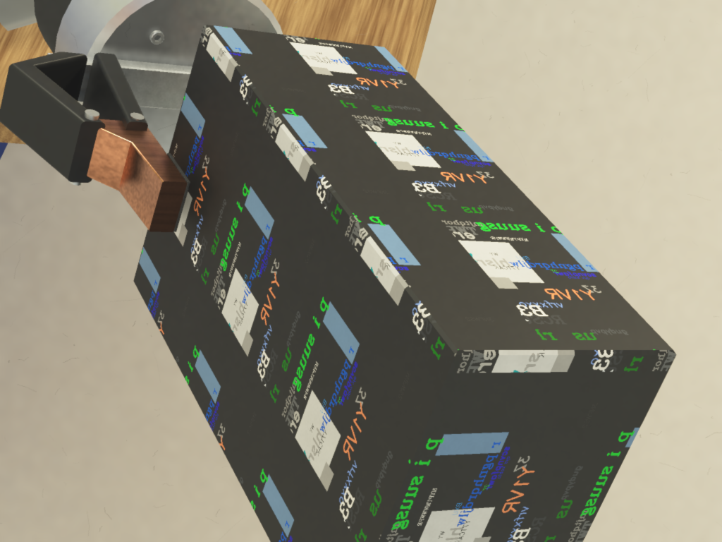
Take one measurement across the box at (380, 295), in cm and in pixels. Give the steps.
Real size ≈ 11.4 cm
Endpoints: (221, 447), (506, 175)
Apparent size = √((506 - 221)² + (447 - 175)²) = 394 px
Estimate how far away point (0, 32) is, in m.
0.839
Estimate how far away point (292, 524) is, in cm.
38.0
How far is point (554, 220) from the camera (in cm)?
163.7
